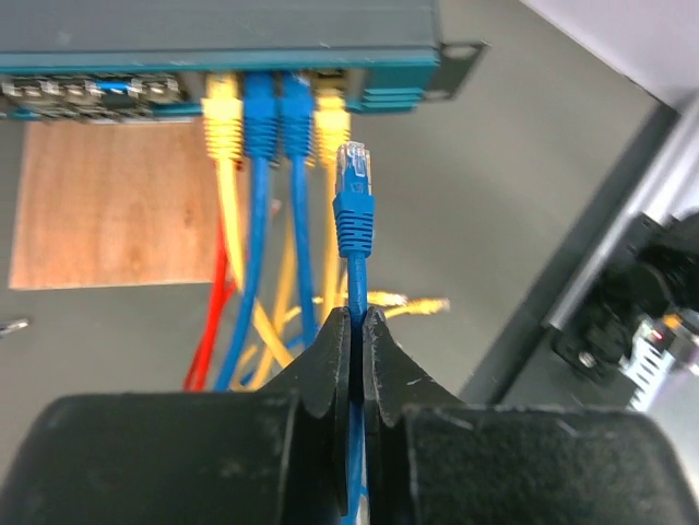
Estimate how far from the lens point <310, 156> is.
17.1 cm
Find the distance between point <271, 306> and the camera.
43.3 cm
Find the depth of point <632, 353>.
45.5 cm
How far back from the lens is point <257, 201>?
16.5 cm
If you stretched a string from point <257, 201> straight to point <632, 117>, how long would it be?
55.4 cm
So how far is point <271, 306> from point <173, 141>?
20.4 cm
